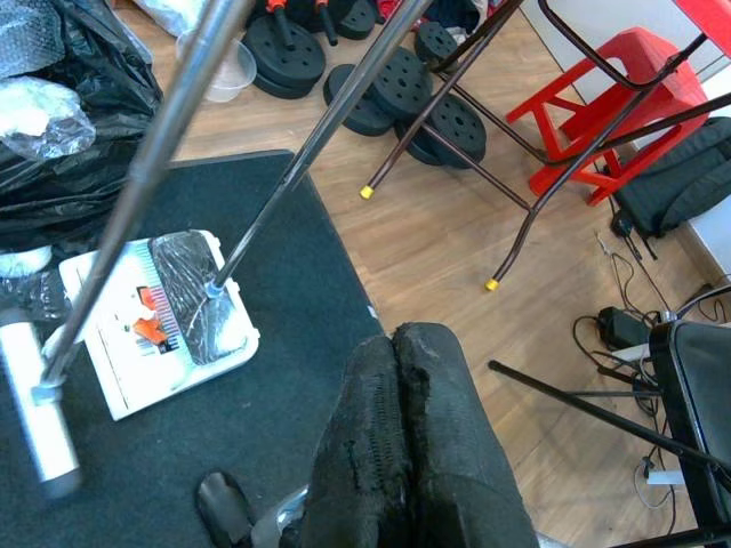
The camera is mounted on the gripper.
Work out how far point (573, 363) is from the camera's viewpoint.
1214 millimetres.

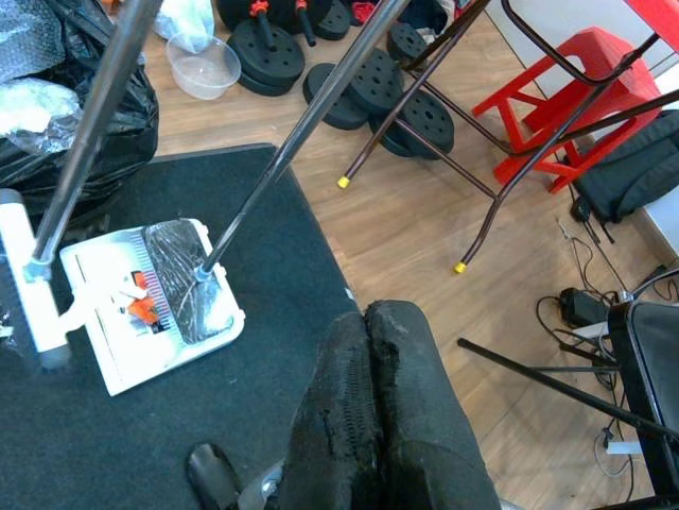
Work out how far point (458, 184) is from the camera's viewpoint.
1313 millimetres.

